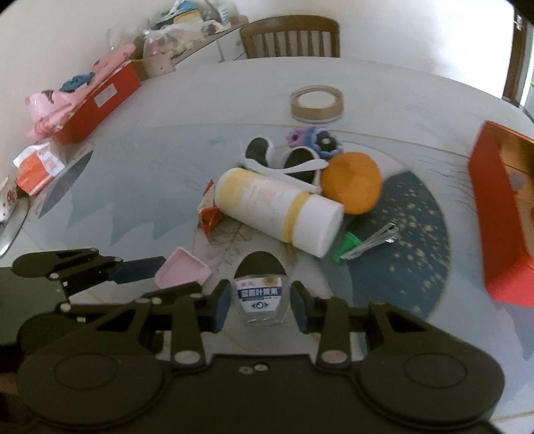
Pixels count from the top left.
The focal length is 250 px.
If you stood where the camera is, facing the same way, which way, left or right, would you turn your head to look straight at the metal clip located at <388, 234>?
right
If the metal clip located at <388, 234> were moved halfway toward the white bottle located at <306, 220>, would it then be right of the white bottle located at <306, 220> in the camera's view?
yes
